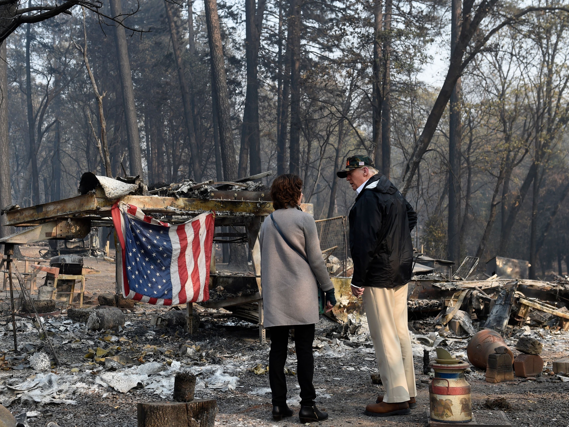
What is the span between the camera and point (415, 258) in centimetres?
1383

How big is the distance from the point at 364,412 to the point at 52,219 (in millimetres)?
4887

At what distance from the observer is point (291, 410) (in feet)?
16.6

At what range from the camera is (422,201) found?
59.9 meters

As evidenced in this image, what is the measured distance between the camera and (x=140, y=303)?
14254 mm

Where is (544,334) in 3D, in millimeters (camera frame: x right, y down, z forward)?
(4524, 2107, 10528)

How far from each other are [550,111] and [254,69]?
13.2 m

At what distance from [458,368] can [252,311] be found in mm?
5800

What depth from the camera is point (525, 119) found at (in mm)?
27157

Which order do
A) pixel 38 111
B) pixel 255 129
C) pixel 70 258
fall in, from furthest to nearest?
1. pixel 38 111
2. pixel 255 129
3. pixel 70 258

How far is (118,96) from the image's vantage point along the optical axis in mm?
36611

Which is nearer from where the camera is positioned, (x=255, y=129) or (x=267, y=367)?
(x=267, y=367)

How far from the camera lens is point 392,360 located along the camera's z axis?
479 centimetres

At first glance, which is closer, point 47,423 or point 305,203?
point 47,423

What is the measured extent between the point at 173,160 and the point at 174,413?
1278 inches

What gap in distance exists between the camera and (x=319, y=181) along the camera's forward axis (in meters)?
54.8

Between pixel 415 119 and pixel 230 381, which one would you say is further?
pixel 415 119

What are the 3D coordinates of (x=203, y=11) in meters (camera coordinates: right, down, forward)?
(-5.22, -12.91, 36.65)

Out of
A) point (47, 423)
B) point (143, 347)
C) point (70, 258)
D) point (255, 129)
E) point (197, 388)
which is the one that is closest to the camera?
point (47, 423)

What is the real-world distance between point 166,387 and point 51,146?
5367 centimetres

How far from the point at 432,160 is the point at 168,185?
41071 millimetres

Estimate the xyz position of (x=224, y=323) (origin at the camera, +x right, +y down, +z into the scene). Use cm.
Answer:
(-117, 214, 1132)

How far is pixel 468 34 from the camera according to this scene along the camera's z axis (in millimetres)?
16427
